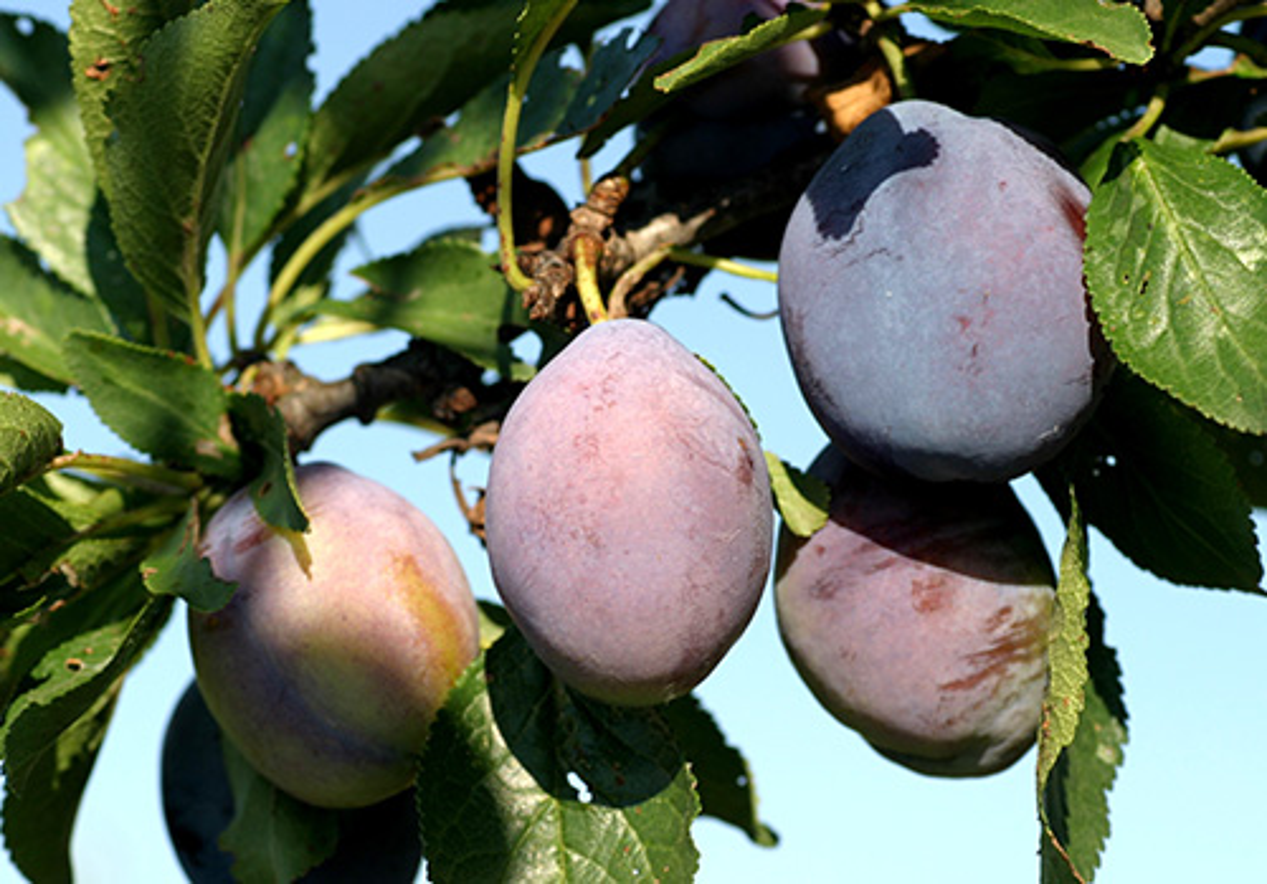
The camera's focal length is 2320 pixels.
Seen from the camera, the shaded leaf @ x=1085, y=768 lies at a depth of 35.3cm.
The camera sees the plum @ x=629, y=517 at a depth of 29.7cm.
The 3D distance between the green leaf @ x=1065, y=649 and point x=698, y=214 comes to 9.4cm.
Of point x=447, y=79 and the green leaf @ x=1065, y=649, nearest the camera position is the green leaf @ x=1065, y=649.
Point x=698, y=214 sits 36.6cm from the camera.
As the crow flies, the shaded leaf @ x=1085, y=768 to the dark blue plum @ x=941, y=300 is 8.6cm.
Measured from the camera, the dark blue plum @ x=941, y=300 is 31.0cm away.
